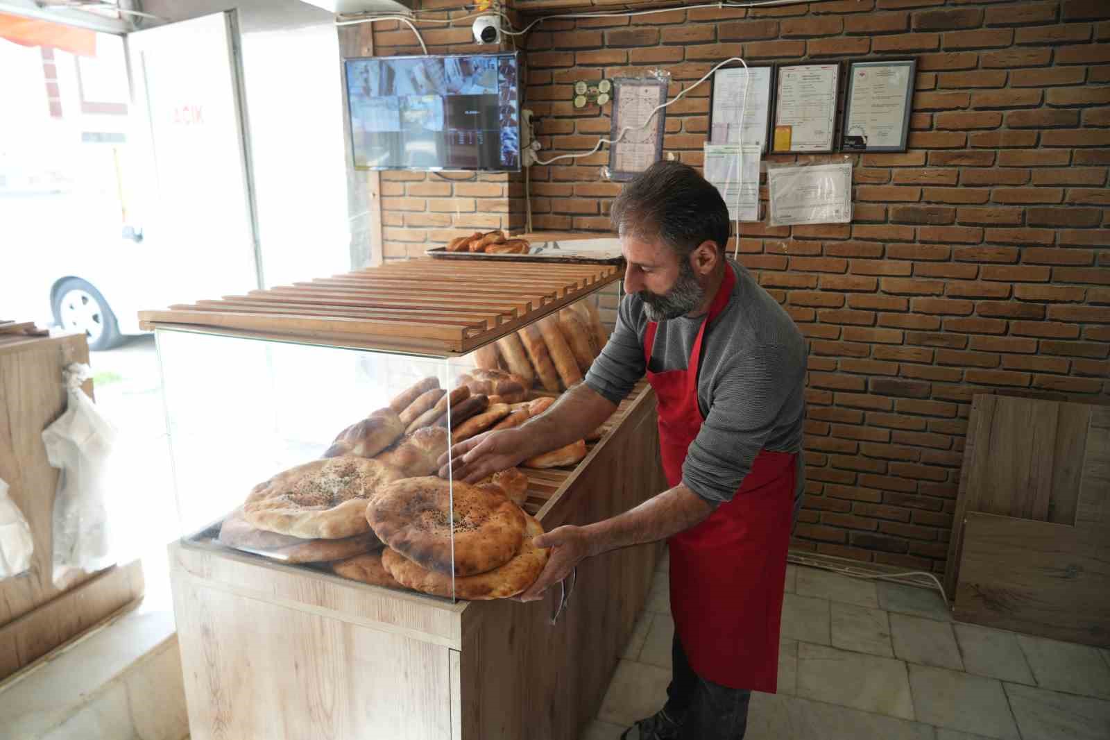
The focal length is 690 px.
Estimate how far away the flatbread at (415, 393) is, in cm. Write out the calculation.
Endpoints: (390, 409), (437, 378)
Physical span ≈ 11.0 cm
Span in pixels = √((437 - 390)² + (409 - 378)²) = 56 px
Depth = focal length · physical span / span in pixels = 690 · 11.0 / 56 = 135.5 cm
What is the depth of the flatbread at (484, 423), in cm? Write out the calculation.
Endpoints: (451, 441), (509, 405)
Physical span ≈ 17.8 cm
Span in pixels = √((509 - 451)² + (441 - 405)²) = 68 px
Depth = focal length · physical span / span in pixels = 690 · 17.8 / 68 = 180.6 cm
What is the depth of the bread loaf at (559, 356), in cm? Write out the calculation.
Endpoints: (546, 318), (574, 385)
Physical span ≈ 25.0 cm
Span in pixels = √((574 - 546)² + (385 - 318)²) = 73 px
Depth = focal length · physical span / span in pixels = 690 · 25.0 / 73 = 236.3 cm
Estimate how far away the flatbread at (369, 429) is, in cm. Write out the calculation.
Endpoints: (325, 456), (397, 414)
Physical span ≈ 17.0 cm
Span in pixels = √((397 - 325)² + (456 - 414)²) = 83 px
Depth = focal length · physical span / span in pixels = 690 · 17.0 / 83 = 141.3 cm
